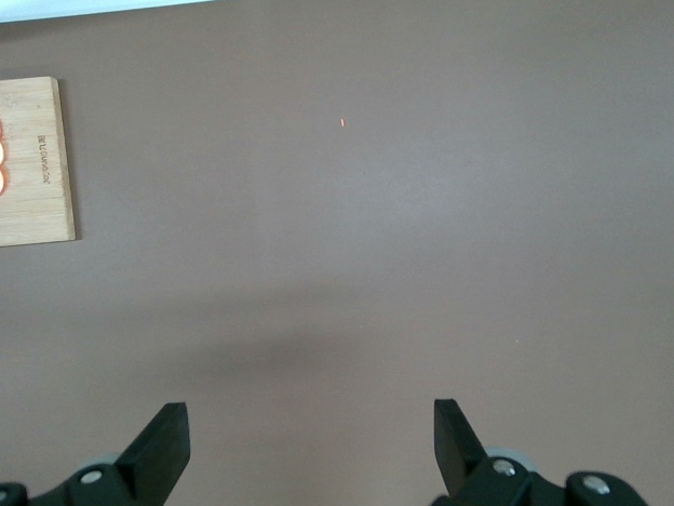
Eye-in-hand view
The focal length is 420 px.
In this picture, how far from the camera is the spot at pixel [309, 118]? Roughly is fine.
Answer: 62 centimetres
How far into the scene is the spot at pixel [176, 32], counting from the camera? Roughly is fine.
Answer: 62 centimetres
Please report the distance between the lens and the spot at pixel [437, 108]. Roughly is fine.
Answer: 61 centimetres
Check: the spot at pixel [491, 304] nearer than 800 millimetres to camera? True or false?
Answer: true
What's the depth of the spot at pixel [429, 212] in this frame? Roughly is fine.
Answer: 62 centimetres
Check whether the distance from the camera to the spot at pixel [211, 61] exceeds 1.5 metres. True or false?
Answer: false
